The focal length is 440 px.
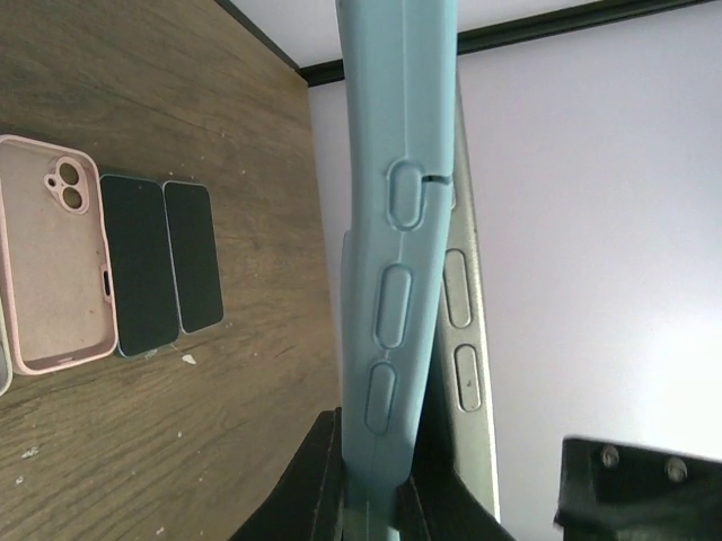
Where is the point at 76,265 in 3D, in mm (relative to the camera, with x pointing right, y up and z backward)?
(-208, 6, -315)

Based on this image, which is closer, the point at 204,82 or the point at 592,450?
the point at 592,450

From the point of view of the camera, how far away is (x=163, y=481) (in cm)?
38.2

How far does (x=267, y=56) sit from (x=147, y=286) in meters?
0.446

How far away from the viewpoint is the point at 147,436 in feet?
1.217

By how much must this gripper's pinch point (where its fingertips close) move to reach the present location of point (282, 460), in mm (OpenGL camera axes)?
(-112, -216, -497)

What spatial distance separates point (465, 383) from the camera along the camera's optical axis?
68mm

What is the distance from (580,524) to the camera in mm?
122

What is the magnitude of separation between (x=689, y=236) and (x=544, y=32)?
419mm

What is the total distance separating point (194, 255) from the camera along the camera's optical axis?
441 mm

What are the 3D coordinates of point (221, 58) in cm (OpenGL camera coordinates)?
(-17.7, 26.6, -53.9)

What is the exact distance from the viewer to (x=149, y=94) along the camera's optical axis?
41.0 cm

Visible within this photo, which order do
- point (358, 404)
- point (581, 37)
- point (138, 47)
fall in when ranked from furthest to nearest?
point (581, 37)
point (138, 47)
point (358, 404)

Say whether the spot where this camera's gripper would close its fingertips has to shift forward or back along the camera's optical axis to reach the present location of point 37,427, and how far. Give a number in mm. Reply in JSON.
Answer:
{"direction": "forward", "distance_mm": 188}

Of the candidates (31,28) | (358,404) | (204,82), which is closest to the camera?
(358,404)

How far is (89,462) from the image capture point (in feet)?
1.038

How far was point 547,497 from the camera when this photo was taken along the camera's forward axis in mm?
812

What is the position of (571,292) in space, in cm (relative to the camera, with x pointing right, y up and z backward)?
(36.3, -3.2, -77.6)

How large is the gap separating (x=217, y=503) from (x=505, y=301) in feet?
1.876

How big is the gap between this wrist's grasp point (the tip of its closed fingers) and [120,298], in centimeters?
31.9

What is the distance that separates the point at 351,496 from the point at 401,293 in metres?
0.034

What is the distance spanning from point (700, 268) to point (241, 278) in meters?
0.724

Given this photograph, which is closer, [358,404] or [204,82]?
[358,404]

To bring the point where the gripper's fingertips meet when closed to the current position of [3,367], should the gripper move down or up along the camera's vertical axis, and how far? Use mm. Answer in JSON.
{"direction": "down", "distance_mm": 21}

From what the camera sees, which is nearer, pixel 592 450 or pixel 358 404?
pixel 358 404

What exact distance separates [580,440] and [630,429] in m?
0.728

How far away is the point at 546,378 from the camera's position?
0.797 meters
